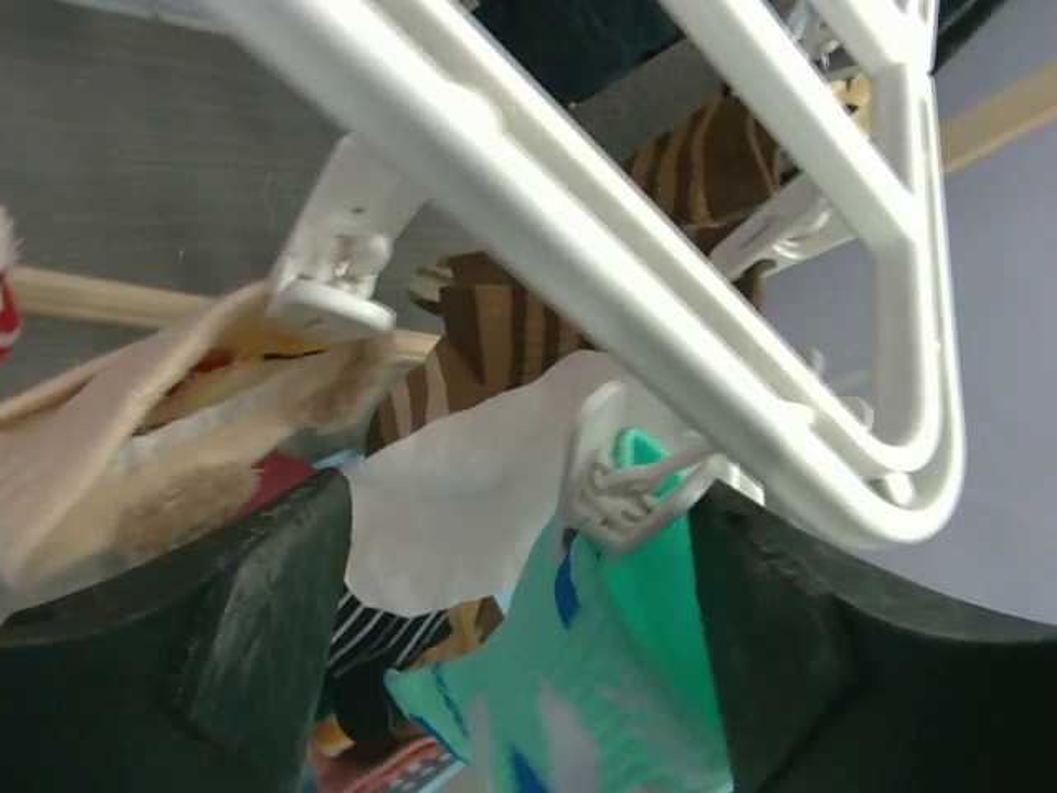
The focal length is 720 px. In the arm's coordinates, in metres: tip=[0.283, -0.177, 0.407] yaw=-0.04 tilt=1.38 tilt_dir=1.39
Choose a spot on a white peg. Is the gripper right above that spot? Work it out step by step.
White peg: at (635, 483)
Going straight down, the gripper lands at: (516, 486)
Offset right in the picture ≈ 0.009 m
Offset up in the picture ≈ -0.005 m
Picture right, in the arm's axes = (cos(yaw), sin(yaw)) = (cos(-0.04), sin(-0.04)) = (0.999, -0.040)
Picture up, in the arm's axes = (-sin(yaw), cos(yaw)) = (0.040, 0.999)
Move = offset right × picture right + offset up × picture up = 0.009 × (0.999, -0.040) + (-0.005) × (0.040, 0.999) = (0.009, -0.005) m
New position = tip + move = (0.283, -0.177) + (0.009, -0.005) = (0.292, -0.182) m
Length of the move = √(0.009² + (-0.005)²) = 0.010 m
Lined up (within 0.02 m)? 0.010 < 0.02, so yes
